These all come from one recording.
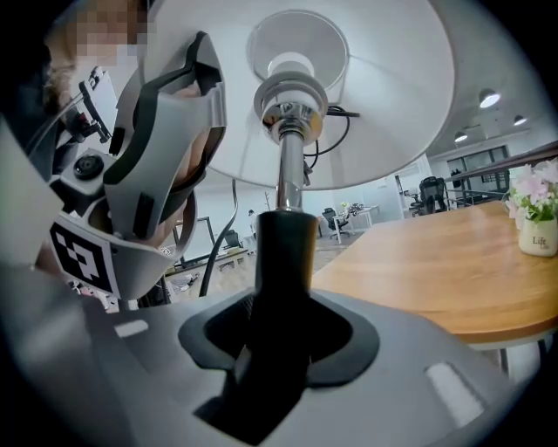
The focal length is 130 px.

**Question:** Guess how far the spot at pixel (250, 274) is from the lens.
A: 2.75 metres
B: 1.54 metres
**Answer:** A

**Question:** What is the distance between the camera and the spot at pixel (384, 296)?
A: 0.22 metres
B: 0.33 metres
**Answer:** A

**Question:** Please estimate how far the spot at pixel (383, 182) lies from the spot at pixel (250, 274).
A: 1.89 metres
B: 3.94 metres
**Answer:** B

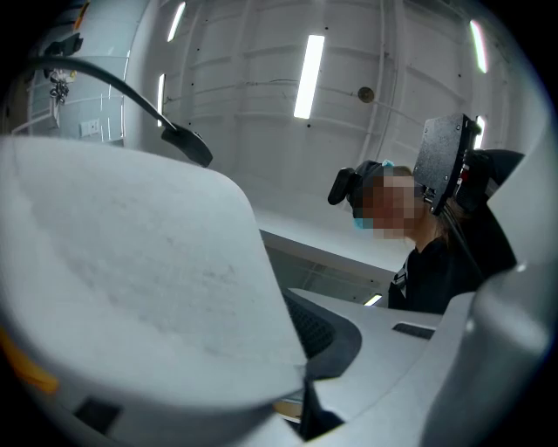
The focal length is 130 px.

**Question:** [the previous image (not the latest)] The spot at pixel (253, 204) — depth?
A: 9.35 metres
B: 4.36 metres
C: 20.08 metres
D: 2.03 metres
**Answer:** B

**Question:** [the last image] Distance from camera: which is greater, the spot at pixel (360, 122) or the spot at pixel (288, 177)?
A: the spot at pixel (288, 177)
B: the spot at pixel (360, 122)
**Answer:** A

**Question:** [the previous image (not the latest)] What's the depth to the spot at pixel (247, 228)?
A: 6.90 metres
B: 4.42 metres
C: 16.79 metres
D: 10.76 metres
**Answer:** B

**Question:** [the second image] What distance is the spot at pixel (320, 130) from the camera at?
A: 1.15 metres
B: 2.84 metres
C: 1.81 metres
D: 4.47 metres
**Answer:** C

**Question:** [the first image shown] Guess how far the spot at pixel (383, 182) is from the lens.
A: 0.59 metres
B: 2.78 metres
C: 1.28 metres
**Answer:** B

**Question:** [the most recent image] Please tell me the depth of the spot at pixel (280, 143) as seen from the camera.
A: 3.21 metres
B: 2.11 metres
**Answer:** B

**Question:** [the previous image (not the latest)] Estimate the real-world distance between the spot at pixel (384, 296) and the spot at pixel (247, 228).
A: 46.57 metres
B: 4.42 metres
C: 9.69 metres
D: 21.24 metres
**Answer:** B

